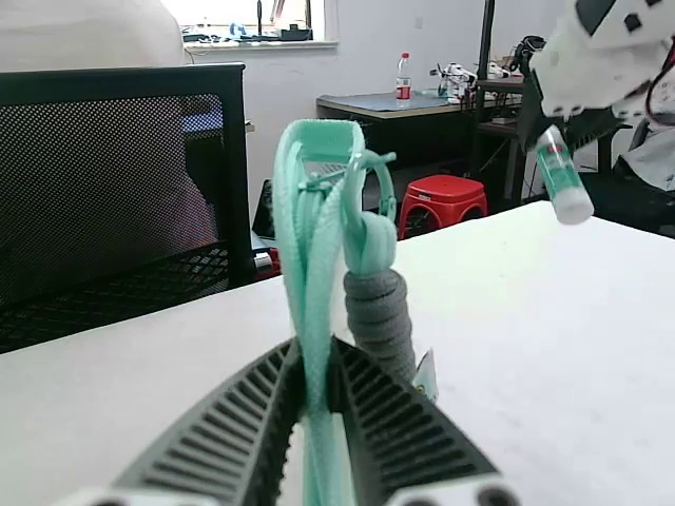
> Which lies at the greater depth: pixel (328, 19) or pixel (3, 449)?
pixel (328, 19)
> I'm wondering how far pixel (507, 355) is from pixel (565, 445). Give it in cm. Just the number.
8
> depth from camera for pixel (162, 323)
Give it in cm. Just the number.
45
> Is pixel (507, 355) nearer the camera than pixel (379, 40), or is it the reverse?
pixel (507, 355)
